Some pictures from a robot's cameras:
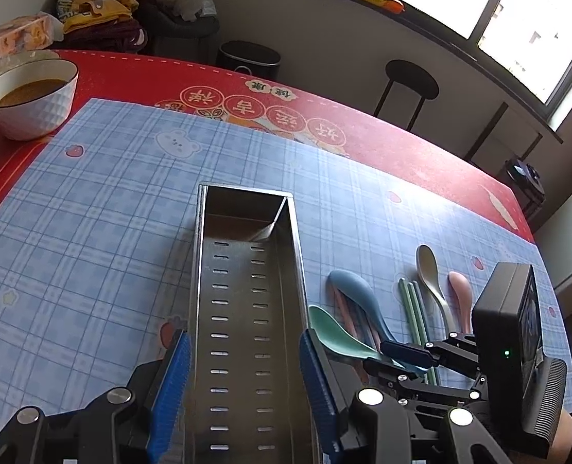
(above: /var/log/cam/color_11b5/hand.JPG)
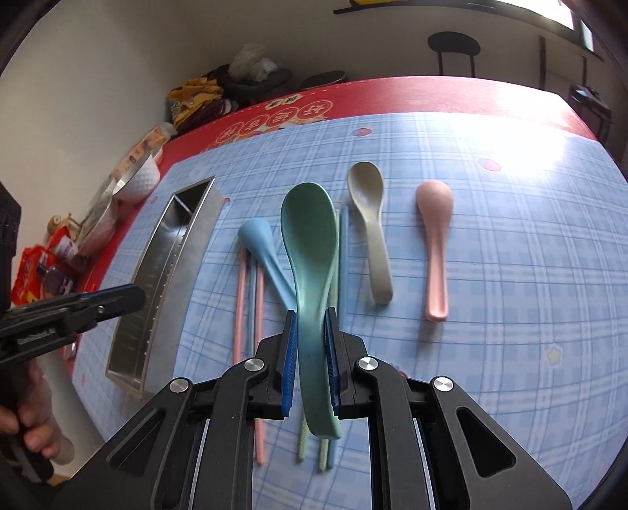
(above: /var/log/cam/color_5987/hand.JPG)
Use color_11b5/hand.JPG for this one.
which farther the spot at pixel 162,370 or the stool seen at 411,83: the stool seen at 411,83
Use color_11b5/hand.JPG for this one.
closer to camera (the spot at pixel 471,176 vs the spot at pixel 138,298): the spot at pixel 138,298
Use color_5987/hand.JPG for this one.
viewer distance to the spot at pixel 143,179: 45.4 cm
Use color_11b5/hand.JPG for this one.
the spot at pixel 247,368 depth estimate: 24.4 cm
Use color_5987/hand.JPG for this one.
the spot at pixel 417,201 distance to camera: 20.3 cm
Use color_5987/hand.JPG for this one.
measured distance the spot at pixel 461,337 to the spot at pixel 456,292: 3.5 cm
